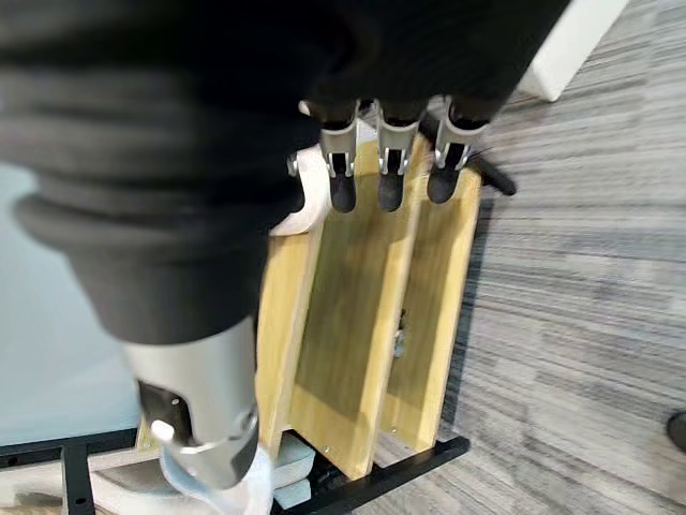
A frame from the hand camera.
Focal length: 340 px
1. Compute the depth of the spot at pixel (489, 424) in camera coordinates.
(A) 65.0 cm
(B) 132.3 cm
A
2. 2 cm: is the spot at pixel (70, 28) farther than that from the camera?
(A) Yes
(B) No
A
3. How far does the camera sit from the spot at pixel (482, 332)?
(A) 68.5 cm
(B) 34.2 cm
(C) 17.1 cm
A
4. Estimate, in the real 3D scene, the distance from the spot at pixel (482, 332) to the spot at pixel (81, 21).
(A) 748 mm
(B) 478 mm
A
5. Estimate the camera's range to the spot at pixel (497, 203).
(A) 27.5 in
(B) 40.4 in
A
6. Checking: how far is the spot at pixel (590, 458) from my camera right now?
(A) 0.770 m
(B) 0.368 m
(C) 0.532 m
C
